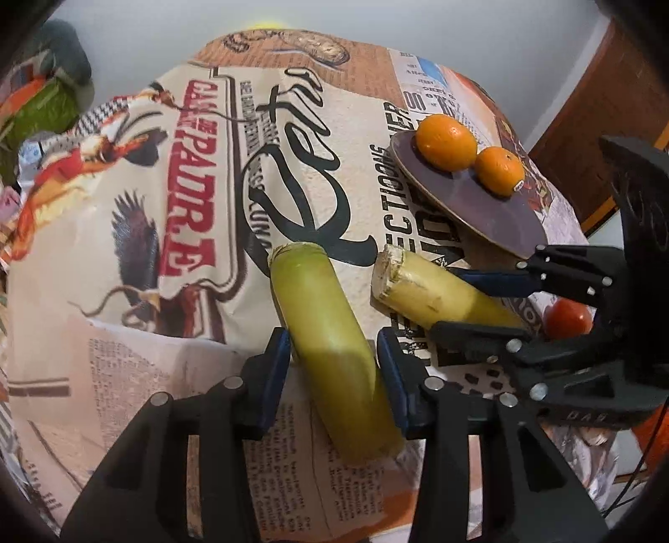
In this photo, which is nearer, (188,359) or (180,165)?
(188,359)

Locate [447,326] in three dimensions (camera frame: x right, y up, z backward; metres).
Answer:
(0.058, -0.029, -0.121)

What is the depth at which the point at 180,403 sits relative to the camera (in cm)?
6.5

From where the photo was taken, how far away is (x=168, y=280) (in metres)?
0.11

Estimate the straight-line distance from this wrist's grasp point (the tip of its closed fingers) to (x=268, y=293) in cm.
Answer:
4.1

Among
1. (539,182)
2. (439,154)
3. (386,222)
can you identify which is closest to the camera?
(386,222)

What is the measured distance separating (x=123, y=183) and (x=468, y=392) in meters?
0.26

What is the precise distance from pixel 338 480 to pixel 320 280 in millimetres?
101

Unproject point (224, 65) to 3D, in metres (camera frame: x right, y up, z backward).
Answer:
(-0.145, 0.268, -0.235)

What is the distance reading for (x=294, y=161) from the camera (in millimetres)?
187

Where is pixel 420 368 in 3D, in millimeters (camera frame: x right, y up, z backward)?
(32, -36, -86)

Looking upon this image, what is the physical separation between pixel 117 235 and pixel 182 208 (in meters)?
0.05

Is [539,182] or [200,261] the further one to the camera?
[539,182]

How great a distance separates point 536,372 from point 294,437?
4.42 inches

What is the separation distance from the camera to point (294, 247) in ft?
0.41

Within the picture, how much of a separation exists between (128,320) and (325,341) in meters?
0.12

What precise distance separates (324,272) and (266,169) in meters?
0.09

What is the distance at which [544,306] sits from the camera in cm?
18.3

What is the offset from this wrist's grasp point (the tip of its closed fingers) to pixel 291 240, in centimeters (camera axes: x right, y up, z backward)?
(-2.6, 5.3, -2.6)

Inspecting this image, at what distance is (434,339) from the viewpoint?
13.0 cm

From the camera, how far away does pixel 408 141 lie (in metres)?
0.23

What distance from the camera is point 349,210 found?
0.18m

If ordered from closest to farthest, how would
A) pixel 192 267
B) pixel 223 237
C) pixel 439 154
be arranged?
pixel 192 267
pixel 223 237
pixel 439 154

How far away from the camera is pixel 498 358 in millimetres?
96

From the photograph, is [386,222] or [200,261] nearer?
[200,261]

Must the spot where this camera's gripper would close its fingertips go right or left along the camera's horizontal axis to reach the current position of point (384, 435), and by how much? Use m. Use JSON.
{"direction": "right", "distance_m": 0.021}

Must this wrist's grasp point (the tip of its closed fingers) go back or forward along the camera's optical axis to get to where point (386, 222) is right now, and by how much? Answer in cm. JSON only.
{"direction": "forward", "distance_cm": 4.9}
